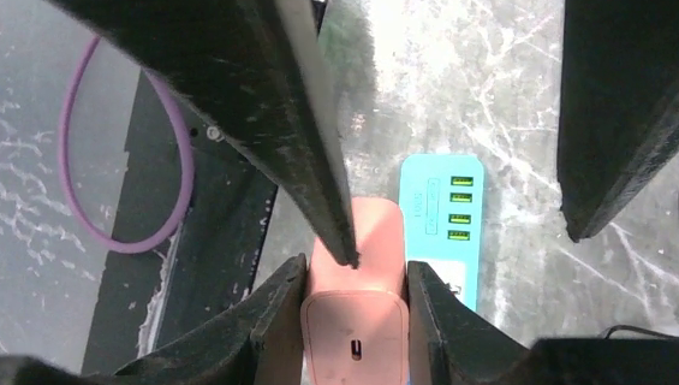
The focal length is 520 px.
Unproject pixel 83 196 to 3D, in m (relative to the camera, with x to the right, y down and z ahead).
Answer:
(-0.194, 0.004, 0.414)

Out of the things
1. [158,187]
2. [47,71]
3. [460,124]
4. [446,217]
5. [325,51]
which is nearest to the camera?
[446,217]

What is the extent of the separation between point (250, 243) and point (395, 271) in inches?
9.93

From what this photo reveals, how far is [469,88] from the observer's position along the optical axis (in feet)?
1.08

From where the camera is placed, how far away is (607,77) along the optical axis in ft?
0.30

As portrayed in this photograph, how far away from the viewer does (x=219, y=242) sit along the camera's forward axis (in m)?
0.38

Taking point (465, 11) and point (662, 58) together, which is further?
point (465, 11)

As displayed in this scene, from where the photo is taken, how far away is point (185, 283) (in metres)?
0.39

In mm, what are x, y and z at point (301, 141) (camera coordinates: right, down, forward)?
(-5, -7, 70)

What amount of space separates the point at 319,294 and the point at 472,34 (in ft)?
0.83

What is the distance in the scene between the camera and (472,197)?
29.5 cm

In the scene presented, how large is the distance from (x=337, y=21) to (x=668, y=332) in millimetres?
285

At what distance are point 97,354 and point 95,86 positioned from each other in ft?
0.67

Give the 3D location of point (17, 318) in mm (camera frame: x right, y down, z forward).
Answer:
(-256, 101, 432)

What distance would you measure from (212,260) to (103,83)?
6.30 inches

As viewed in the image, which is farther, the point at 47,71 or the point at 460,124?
the point at 47,71

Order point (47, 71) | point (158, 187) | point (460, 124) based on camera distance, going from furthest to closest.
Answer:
point (47, 71), point (158, 187), point (460, 124)

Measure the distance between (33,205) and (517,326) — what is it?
377 mm

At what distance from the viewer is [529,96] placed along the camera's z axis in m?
0.32

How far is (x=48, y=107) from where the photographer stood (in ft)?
1.41

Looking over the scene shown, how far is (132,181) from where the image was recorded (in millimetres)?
400

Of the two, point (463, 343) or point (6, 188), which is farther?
point (6, 188)

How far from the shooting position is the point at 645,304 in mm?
290
